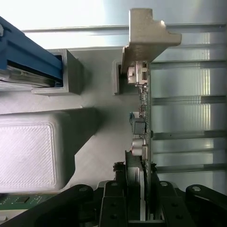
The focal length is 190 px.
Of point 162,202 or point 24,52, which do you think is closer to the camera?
point 162,202

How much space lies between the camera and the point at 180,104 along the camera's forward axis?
204 millimetres

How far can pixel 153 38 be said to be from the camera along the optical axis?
0.263 feet

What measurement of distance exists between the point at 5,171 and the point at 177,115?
178 millimetres

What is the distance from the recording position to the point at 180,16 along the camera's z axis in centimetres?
19.7

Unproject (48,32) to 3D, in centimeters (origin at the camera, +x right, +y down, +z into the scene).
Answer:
(-7.1, -8.8, 20.9)

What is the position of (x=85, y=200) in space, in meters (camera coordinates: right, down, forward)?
(-0.014, 0.045, 0.096)

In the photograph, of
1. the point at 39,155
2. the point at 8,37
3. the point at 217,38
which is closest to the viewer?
the point at 39,155

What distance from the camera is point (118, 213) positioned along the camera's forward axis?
0.252 ft

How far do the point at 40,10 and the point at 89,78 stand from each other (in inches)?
3.60

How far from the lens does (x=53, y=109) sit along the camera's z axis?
8.21 inches

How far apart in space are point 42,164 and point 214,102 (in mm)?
195

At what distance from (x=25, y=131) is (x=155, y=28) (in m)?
0.067

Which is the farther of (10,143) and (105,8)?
(105,8)

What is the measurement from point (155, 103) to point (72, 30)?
0.122 meters

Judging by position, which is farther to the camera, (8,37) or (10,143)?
(8,37)

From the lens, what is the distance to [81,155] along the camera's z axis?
0.210 metres

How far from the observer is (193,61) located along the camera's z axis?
20.0cm

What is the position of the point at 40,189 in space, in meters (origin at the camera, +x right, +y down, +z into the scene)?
(-0.026, 0.027, 0.068)

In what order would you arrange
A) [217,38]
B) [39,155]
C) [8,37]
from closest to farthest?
[39,155] < [8,37] < [217,38]

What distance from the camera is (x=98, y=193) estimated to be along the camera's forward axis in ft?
0.343

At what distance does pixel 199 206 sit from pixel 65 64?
14.5cm

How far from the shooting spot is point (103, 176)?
21.1 cm
